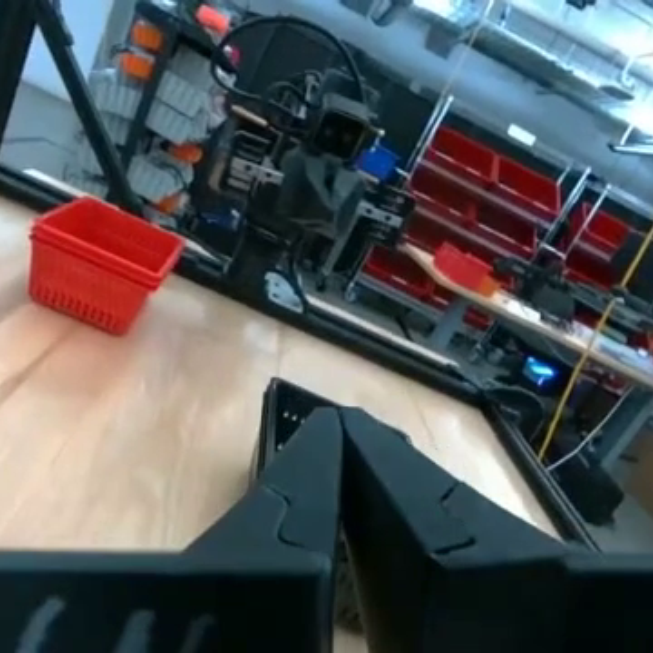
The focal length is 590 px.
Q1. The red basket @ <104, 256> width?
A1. It's about 4.1in across.

